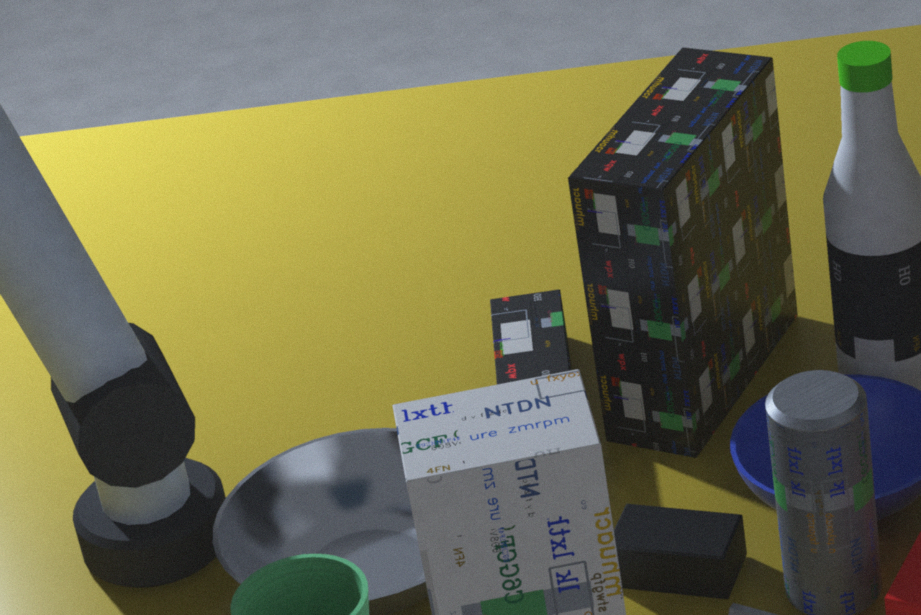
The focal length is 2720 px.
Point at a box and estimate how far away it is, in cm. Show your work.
Pixel: (685, 249)
Endpoints: (665, 67), (702, 448)
Size in pixels = √((702 − 665)² + (448 − 67)²) = 383 px
True size ≈ 23.0 cm
Depth = focal length × true size ÷ size in pixels = 2720 × 23.0 ÷ 383 = 163.3 cm
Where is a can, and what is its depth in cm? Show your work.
Pixel: (824, 492)
Endpoints: (775, 497), (873, 489)
Size in pixels = √((873 − 775)² + (497 − 489)²) = 98 px
True size ≈ 5.2 cm
Depth = focal length × true size ÷ size in pixels = 2720 × 5.2 ÷ 98 = 144.3 cm
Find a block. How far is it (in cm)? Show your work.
Pixel: (680, 550)
Endpoints: (675, 593), (683, 509)
Size in pixels = √((683 − 675)² + (593 − 509)²) = 84 px
True size ≈ 4.8 cm
Depth = focal length × true size ÷ size in pixels = 2720 × 4.8 ÷ 84 = 155.4 cm
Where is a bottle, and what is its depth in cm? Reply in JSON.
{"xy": [873, 226], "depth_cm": 155.9}
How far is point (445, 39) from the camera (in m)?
3.838
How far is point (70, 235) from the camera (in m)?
1.502
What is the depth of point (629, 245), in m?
1.558
